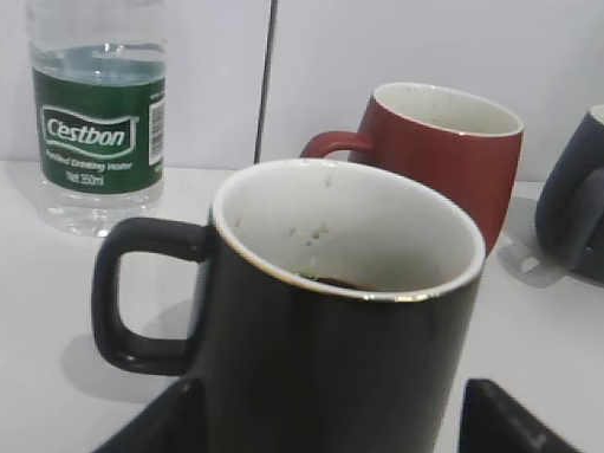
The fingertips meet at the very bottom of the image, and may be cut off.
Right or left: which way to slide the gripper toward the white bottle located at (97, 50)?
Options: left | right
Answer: left
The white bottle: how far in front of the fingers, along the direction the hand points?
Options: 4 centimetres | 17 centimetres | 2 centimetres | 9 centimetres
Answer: 17 centimetres
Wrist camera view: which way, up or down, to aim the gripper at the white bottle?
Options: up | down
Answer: up
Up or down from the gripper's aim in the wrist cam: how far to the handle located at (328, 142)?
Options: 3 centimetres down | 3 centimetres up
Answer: 3 centimetres up
